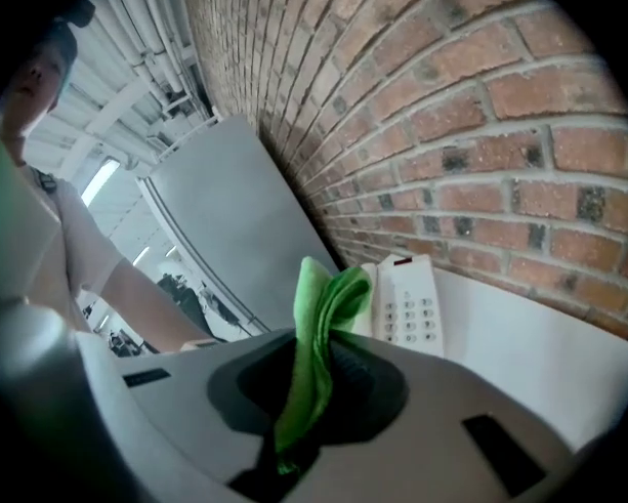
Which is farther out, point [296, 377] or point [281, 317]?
Point [281, 317] is the farther one.
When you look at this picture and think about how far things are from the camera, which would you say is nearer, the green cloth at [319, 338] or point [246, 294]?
Looks like the green cloth at [319, 338].
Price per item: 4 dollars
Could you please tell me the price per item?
4 dollars
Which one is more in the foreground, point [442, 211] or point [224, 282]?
The closer one is point [442, 211].
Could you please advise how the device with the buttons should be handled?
Gently, without pressing the buttons.
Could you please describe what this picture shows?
A gripper holds a folded green cloth near a white keypad device on a white surface, with a brick wall on the right and a person on the left.
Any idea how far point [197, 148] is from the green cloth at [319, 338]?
Straight line: 793 millimeters.
